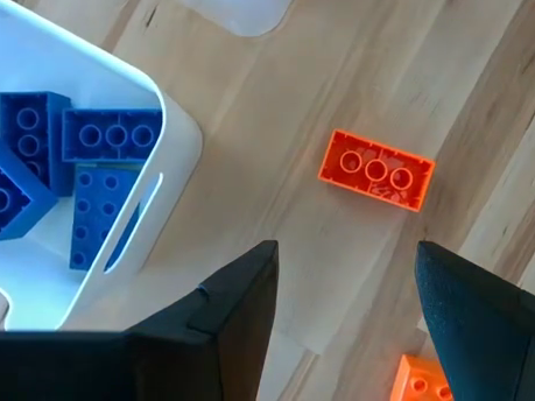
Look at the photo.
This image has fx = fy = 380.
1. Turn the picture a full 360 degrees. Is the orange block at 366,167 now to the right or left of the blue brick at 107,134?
right
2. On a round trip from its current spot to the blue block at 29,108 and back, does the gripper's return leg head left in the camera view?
no
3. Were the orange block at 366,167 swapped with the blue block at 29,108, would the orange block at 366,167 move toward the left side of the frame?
yes
